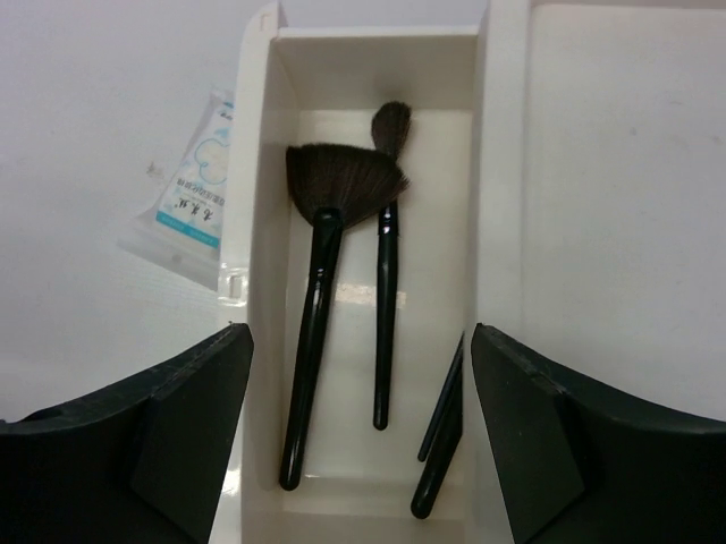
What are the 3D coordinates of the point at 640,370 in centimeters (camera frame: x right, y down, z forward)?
(10.2, 3.6, 16.0)

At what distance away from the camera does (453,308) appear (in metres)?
0.245

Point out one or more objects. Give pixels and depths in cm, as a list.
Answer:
- slim brush (386, 295): 23.9 cm
- fan brush (321, 306): 23.5 cm
- wide tray (601, 204): 16.8 cm
- dark stick (442, 436): 21.9 cm

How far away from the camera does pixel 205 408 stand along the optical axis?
107mm

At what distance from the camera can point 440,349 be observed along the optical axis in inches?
9.52

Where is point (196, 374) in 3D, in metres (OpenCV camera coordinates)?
(-0.037, 0.024, 0.102)

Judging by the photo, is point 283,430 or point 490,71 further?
point 283,430

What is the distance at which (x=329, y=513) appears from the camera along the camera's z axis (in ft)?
0.736

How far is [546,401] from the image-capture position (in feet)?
0.282

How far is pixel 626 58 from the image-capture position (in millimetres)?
176

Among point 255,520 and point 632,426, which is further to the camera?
point 255,520

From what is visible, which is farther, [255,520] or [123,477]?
[255,520]

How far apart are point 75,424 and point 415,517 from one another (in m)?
0.197

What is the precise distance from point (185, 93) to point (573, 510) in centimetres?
46.7

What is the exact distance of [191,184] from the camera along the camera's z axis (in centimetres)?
38.2

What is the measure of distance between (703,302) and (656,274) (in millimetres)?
20

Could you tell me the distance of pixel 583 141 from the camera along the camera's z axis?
0.172 m

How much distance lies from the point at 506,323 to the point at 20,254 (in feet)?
1.494
